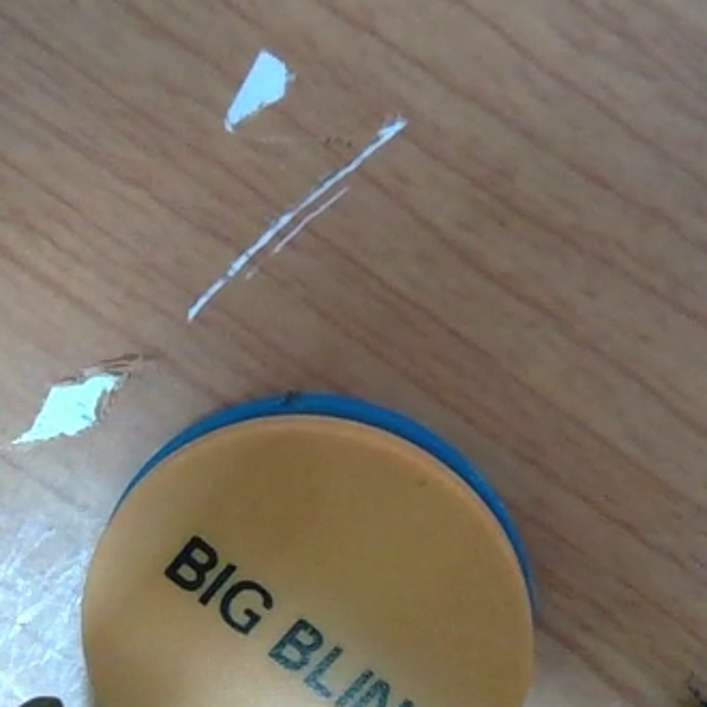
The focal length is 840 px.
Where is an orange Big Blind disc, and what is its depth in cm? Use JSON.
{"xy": [309, 598], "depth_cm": 8.8}
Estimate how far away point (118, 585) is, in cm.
8.9
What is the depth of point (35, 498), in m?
0.10
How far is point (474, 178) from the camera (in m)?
0.08
